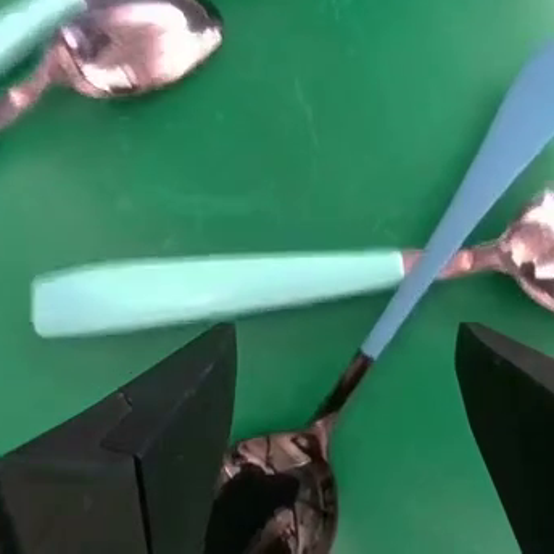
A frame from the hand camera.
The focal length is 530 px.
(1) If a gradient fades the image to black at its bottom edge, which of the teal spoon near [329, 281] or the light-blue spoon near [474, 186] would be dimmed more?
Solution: the teal spoon
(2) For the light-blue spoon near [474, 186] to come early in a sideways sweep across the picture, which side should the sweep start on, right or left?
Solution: right
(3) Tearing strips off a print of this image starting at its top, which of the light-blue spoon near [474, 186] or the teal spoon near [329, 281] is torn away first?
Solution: the light-blue spoon
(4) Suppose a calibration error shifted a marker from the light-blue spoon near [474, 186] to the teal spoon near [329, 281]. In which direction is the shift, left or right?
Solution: left
